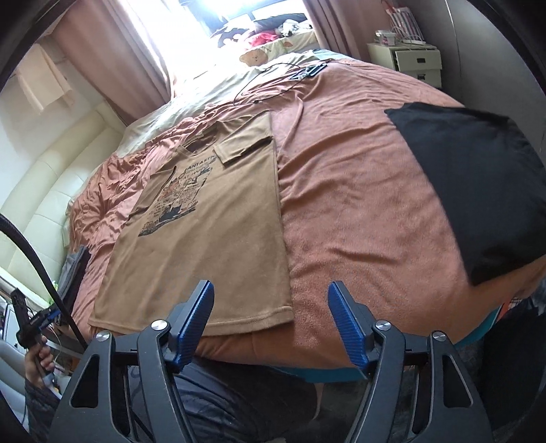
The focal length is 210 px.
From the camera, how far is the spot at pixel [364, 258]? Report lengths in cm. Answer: 23.4
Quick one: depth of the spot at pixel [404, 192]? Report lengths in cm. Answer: 25.4
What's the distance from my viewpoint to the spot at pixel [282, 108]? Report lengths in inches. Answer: 22.3
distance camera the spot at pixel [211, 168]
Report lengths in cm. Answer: 52.0
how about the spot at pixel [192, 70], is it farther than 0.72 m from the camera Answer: yes
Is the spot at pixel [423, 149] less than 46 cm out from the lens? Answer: yes
